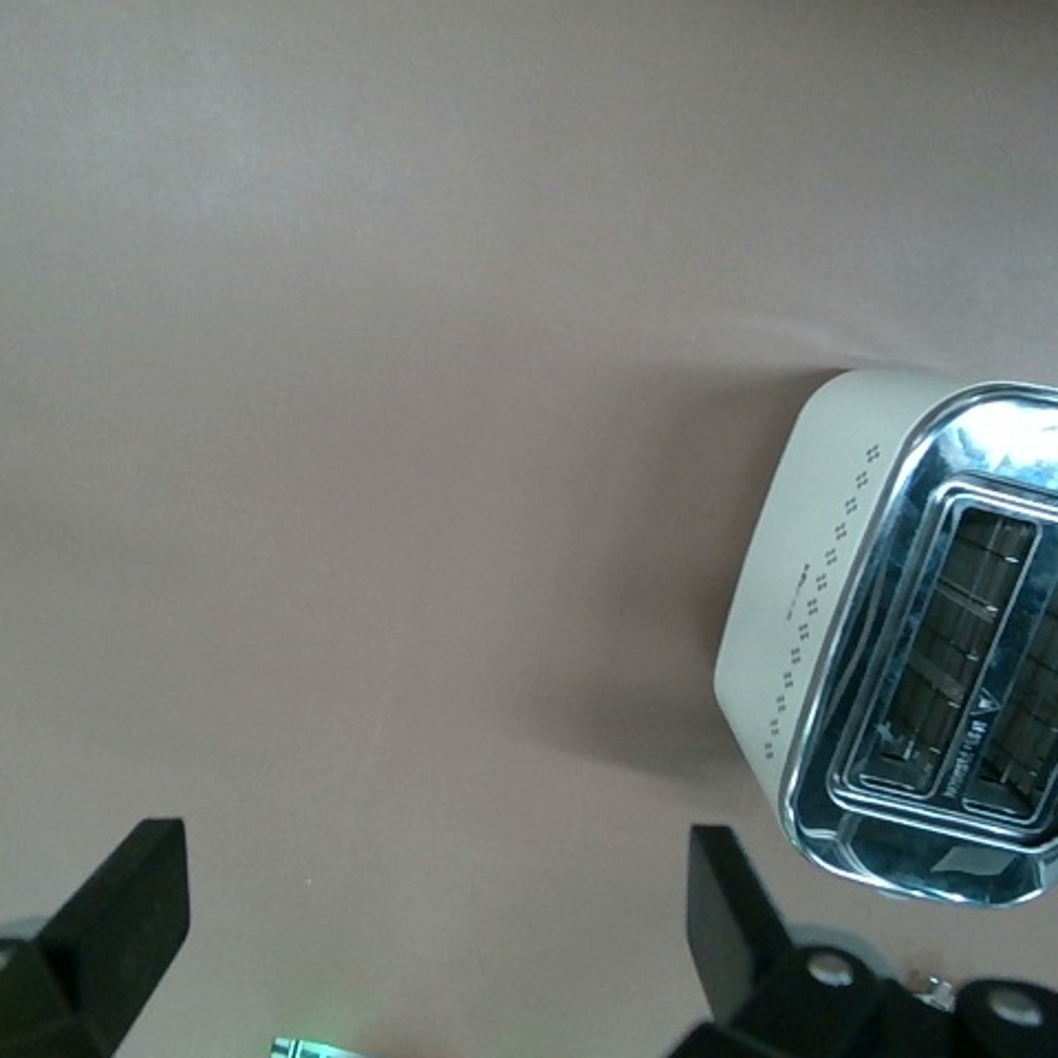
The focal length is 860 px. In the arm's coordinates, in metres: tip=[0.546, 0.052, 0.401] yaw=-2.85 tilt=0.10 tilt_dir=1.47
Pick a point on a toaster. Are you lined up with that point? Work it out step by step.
Toaster: pixel (948, 651)
Where the gripper would land: (501, 499)
Gap right in the picture ≈ 0.218 m
Gap up in the picture ≈ -0.048 m
Picture right, in the arm's axes = (cos(yaw), sin(yaw)) = (cos(-2.85), sin(-2.85)) = (-0.958, -0.287)
Picture up, in the arm's axes = (-sin(yaw), cos(yaw)) = (0.287, -0.958)
Move = gap right × picture right + gap up × picture up = 0.218 × (-0.958, -0.287) + (-0.048) × (0.287, -0.958) = (-0.223, -0.017) m
New position = tip + move = (0.546, 0.052) + (-0.223, -0.017) = (0.323, 0.035) m
Distance to move = √((-0.223)² + (-0.017)²) = 0.224 m
Lined up (within 0.02 m)? 0.224 ≥ 0.02, so no
